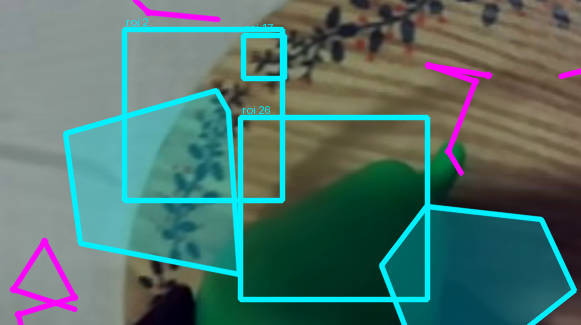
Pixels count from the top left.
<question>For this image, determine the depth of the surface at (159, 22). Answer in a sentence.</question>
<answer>The depth is 8.9 inches.</answer>
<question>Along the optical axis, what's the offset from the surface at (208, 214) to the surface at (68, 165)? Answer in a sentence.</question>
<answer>Depth difference is 2.2 inches.</answer>
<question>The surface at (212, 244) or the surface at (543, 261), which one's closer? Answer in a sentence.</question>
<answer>That would be the surface at (543, 261).</answer>
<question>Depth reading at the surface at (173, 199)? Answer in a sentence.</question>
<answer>It's about 8.1 inches away.</answer>
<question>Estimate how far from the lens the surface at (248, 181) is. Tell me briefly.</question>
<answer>7.7 inches.</answer>
